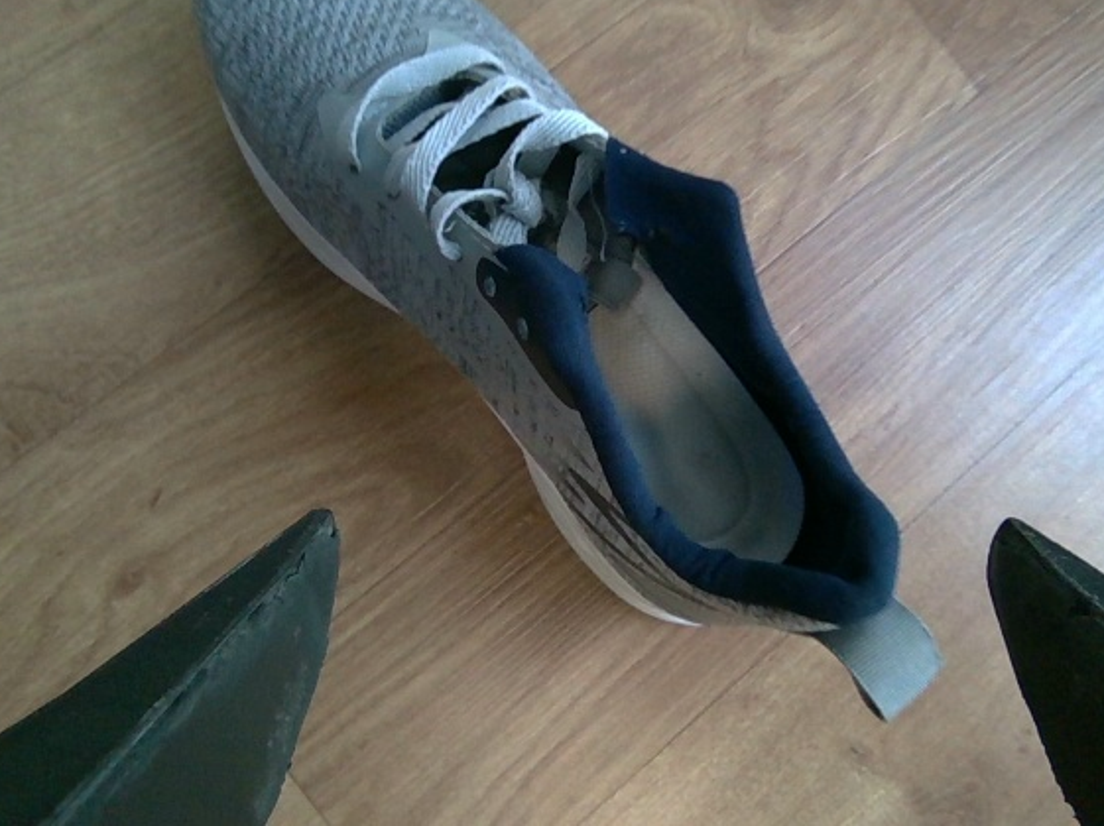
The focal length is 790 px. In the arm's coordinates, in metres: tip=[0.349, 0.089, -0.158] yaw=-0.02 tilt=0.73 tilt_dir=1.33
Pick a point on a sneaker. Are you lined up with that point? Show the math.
Sneaker: at (563, 276)
Spot straight below the gripper: (520, 518)
Offset right in the picture ≈ -0.004 m
Offset up in the picture ≈ 0.054 m
Picture right, in the arm's axes = (cos(yaw), sin(yaw)) = (cos(-0.02), sin(-0.02)) = (1.000, -0.020)
Picture up, in the arm's axes = (-sin(yaw), cos(yaw)) = (0.020, 1.000)
Move = offset right × picture right + offset up × picture up = -0.004 × (1.000, -0.020) + 0.054 × (0.020, 1.000) = (-0.003, 0.054) m
Target = tip + move = (0.349, 0.089) + (-0.003, 0.054) = (0.346, 0.143) m
Length of the move = √((-0.003)² + 0.054²) = 0.054 m
Lined up (within 0.02 m)? 0.054 ≥ 0.02, so no
